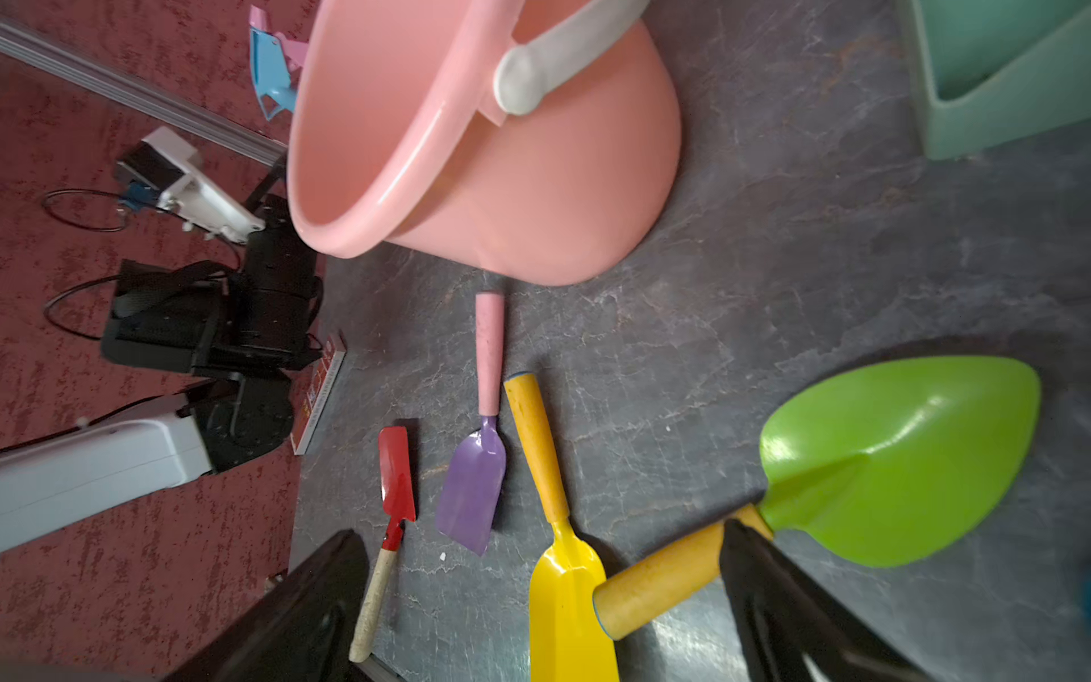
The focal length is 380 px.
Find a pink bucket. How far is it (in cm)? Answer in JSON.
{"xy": [532, 197], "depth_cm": 18.7}
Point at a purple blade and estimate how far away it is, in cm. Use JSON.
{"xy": [475, 472], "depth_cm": 34.4}
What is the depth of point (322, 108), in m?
0.251
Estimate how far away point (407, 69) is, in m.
0.277
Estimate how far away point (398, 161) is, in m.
0.135
